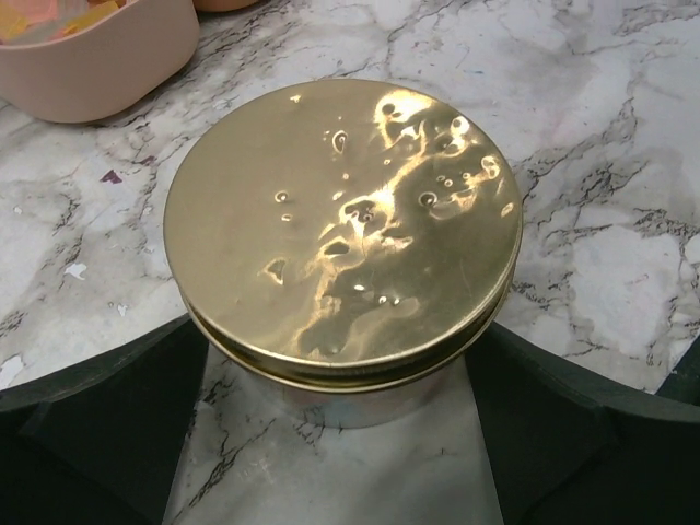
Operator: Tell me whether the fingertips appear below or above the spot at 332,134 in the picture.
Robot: below
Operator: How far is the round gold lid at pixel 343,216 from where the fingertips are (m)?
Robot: 0.061m
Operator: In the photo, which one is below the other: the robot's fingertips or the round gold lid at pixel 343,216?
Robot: the robot's fingertips
